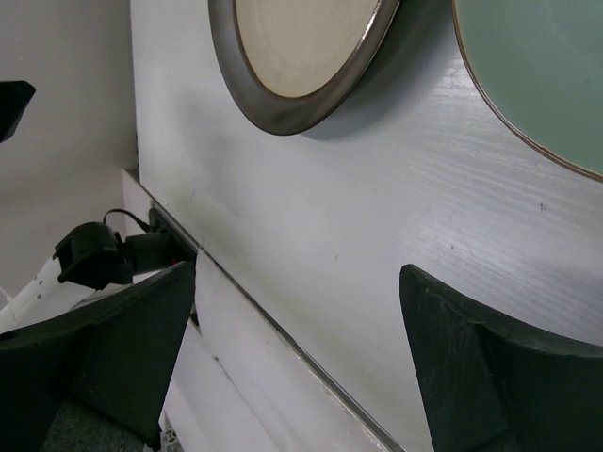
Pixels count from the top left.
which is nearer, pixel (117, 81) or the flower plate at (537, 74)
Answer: the flower plate at (537, 74)
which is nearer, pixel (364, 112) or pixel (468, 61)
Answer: pixel (468, 61)
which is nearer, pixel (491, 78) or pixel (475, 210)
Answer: pixel (491, 78)
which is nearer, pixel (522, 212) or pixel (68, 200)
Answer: pixel (522, 212)
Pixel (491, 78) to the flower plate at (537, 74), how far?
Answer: 1.7cm
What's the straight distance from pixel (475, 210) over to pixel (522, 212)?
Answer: 2.4cm
